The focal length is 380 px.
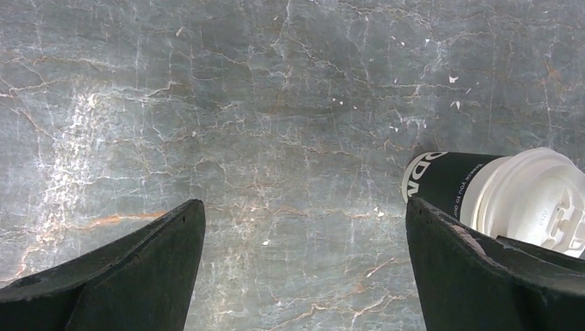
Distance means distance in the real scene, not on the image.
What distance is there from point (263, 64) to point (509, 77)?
0.255m

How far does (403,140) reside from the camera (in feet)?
1.127

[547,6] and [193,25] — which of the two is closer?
[193,25]

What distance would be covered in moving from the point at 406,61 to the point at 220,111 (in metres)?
0.168

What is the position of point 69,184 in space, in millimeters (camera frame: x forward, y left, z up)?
(262, 151, -13)

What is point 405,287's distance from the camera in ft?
1.234

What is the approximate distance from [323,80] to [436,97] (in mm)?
116

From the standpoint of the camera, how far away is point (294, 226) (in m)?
0.323

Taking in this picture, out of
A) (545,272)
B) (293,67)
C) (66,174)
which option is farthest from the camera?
(293,67)

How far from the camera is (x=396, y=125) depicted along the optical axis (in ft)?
1.111

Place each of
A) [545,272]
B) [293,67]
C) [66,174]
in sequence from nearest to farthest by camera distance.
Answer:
[545,272], [66,174], [293,67]

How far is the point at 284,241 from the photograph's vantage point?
0.323 metres

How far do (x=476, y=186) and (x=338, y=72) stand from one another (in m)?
0.139

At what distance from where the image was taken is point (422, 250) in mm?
126

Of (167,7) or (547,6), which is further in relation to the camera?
(547,6)

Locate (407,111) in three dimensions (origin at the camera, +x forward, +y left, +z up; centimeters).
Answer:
(33.9, -10.4, 4.9)

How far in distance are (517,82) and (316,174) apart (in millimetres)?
236

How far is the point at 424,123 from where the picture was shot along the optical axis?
348mm

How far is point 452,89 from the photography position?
0.351 metres

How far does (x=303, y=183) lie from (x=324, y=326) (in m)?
0.140

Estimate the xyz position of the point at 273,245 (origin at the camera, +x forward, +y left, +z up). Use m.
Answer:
(0.320, 0.016, -0.067)

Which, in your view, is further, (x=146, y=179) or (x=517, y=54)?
(x=517, y=54)

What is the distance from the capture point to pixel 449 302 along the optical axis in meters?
0.103
